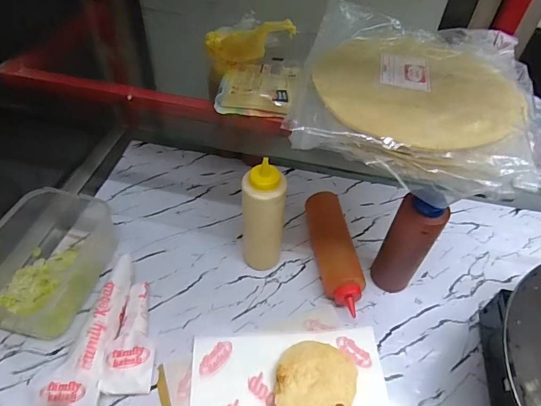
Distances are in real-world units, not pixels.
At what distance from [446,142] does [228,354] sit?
0.373m

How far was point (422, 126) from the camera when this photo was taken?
36.7cm

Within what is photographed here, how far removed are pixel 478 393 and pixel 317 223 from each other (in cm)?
31.5

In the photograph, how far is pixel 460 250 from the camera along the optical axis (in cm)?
63.4

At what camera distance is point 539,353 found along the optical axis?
1.290ft

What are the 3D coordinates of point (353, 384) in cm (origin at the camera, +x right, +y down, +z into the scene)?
(10.2, 22.1, 46.8)

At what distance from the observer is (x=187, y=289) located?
22.66 inches

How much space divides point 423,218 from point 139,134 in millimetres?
566

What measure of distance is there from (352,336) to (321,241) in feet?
0.498

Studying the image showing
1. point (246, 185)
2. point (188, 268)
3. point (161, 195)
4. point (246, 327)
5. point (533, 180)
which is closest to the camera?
point (533, 180)

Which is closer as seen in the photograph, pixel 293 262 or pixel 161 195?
pixel 293 262

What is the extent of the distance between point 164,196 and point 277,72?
0.332 m

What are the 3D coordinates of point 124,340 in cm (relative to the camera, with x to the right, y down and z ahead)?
(-19.0, 17.8, 49.7)

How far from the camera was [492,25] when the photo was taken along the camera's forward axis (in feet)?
1.782

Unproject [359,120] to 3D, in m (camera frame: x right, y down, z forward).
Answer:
(0.087, -0.080, 0.374)

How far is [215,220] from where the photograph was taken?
0.666m

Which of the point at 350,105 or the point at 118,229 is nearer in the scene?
the point at 350,105

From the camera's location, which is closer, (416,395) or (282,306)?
(416,395)

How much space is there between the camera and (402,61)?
0.454 metres

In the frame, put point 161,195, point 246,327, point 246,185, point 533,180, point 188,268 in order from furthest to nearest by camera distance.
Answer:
point 161,195 → point 188,268 → point 246,327 → point 246,185 → point 533,180

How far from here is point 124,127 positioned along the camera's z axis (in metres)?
0.769

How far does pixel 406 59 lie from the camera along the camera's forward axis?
0.458 metres

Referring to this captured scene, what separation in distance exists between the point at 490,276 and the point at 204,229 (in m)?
0.470
